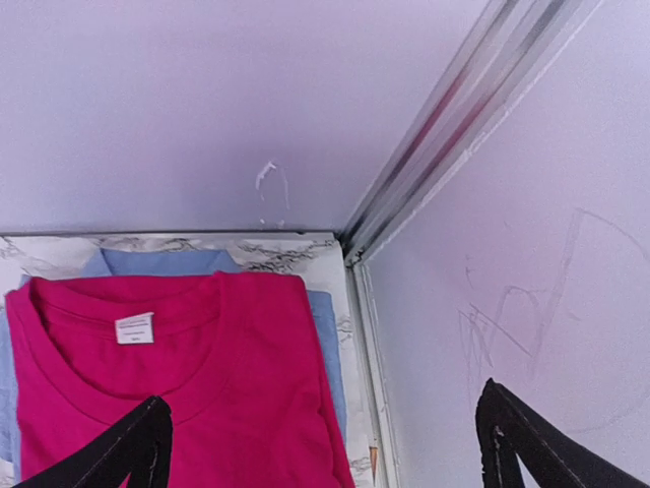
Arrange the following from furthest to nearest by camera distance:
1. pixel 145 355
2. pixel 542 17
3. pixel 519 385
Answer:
pixel 145 355
pixel 519 385
pixel 542 17

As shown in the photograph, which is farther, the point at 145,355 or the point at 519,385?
the point at 145,355

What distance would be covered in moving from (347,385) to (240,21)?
28.4 centimetres

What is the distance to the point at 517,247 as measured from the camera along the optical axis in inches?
7.27

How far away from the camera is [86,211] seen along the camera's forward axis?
268mm

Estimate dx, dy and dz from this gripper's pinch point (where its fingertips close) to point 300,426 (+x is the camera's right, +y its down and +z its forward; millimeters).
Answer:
(-13, 79, 132)

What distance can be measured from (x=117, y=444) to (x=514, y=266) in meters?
0.209

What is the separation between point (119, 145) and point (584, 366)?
312 mm

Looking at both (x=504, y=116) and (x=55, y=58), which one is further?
(x=504, y=116)

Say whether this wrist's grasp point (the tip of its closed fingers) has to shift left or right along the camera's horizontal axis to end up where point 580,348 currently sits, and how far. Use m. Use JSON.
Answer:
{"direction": "right", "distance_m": 0.132}

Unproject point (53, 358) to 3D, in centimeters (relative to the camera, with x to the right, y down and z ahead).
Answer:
(-17.9, 7.9, 18.2)

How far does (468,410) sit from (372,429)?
0.330 feet

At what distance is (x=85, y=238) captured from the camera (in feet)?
0.934

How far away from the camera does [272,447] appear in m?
0.213

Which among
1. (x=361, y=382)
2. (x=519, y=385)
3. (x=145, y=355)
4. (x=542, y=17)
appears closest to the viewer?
(x=542, y=17)

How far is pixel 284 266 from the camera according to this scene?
12.87 inches

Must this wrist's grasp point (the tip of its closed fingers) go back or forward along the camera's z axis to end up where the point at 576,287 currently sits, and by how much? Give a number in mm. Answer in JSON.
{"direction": "forward", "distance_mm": 50}

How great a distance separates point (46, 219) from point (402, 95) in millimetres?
325

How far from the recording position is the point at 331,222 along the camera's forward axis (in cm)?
34.6

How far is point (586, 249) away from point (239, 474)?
9.65 inches

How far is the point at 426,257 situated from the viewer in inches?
11.01

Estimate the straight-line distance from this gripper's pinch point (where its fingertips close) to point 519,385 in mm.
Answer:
148

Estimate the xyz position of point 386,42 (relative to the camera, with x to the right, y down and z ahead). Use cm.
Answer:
(4.0, -11.4, 17.6)

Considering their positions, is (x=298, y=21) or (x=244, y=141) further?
(x=244, y=141)

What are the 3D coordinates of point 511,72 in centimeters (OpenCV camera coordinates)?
(11.4, -9.9, 16.8)

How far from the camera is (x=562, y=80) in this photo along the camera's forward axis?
5.65 inches

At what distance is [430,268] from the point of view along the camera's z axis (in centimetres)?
27.4
